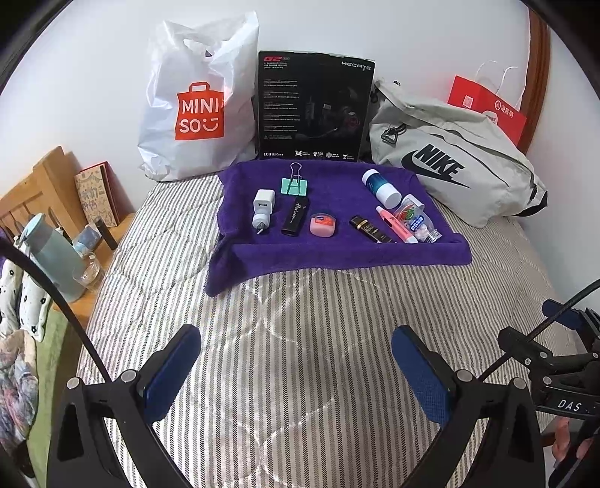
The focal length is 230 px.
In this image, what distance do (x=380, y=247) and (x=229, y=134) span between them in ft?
1.02

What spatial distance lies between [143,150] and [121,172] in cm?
27.7

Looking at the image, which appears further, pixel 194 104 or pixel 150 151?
pixel 150 151

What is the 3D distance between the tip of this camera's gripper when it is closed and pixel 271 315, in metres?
0.12

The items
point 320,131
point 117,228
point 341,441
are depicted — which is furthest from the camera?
point 117,228

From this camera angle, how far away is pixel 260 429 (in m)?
0.17

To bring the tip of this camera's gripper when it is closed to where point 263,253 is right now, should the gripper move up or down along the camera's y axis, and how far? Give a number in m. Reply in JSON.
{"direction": "up", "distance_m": 0.042}

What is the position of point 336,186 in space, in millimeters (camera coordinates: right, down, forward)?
(70, -130, 390)

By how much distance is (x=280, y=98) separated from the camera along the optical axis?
34.5cm

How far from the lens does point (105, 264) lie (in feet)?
1.54

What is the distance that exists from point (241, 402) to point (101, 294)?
0.25 metres

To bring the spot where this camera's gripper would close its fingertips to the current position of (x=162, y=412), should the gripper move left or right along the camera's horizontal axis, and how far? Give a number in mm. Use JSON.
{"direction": "left", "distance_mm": 51}

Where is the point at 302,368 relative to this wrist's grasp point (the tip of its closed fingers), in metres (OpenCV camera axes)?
(0.006, 0.071, 0.077)

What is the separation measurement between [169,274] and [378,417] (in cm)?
29.5

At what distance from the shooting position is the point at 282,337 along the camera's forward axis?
0.749 ft

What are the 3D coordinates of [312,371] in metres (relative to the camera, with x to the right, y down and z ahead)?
(0.016, 0.108, 0.206)

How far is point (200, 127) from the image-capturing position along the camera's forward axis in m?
0.31

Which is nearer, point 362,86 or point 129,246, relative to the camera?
point 129,246

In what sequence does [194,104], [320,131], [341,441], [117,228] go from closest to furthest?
[341,441]
[194,104]
[320,131]
[117,228]

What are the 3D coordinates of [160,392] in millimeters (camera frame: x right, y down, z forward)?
(-51, 49, 64)

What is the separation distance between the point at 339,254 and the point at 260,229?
11.3 centimetres

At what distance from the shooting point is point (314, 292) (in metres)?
0.26

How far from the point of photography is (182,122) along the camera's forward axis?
30.2cm

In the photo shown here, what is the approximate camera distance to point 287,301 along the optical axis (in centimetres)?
25.4

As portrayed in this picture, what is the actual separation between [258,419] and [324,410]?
0.202ft

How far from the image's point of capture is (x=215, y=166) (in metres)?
0.39

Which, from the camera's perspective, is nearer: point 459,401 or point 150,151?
point 459,401
